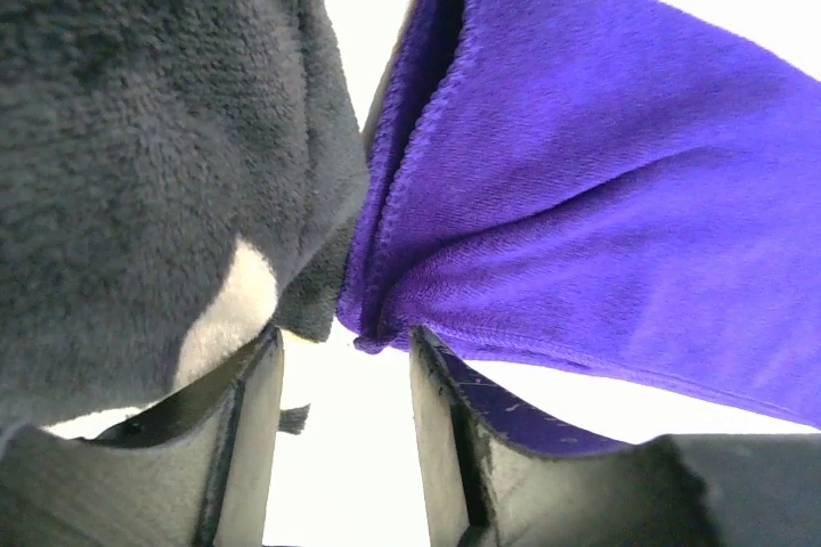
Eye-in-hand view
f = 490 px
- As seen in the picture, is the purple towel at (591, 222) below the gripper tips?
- no
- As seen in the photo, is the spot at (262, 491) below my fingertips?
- yes
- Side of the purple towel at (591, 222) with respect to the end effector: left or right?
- right
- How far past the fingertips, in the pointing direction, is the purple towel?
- 5.1 cm
